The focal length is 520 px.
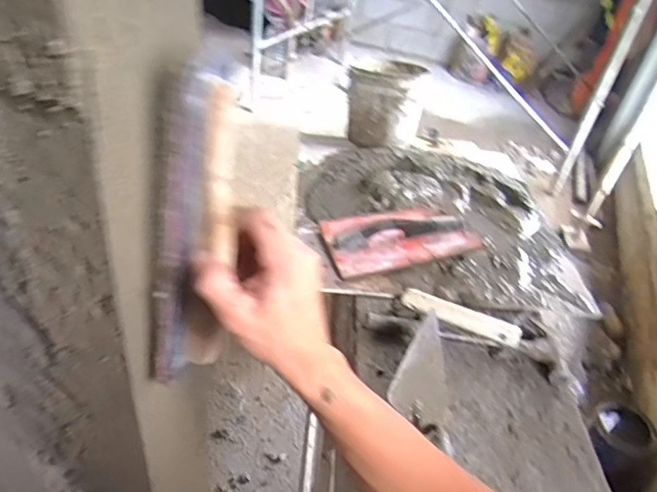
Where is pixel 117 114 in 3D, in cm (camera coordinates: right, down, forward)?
(-11.5, -7.2, 28.2)

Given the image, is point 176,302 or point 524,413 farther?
point 524,413

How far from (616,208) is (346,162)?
72.25 inches

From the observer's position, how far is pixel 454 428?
0.74m

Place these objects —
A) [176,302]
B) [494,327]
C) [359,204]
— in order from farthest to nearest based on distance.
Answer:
1. [359,204]
2. [494,327]
3. [176,302]

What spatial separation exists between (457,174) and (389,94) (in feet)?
0.83

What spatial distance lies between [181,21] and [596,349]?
2095mm

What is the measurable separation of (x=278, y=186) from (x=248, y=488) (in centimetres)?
155.7

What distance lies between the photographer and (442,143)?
1.44 metres

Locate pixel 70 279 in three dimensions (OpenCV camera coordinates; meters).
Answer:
(-0.176, 0.023, 0.351)

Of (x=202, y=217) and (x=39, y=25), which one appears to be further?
(x=202, y=217)

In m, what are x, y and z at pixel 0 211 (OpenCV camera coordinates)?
(-0.210, -0.022, 0.329)

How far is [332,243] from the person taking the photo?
97.4cm

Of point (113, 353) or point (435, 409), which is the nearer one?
point (113, 353)

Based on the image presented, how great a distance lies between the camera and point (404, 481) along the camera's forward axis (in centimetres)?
34.4

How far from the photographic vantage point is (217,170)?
1.031 ft

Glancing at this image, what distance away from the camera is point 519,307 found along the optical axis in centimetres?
95.2

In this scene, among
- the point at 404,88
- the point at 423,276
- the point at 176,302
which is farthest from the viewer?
the point at 404,88

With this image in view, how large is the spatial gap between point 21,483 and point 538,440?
26.79 inches

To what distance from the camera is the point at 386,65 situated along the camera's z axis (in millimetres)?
1436

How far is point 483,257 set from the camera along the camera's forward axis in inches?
40.97

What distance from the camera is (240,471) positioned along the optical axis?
1438 mm

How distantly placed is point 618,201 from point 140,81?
102.84 inches
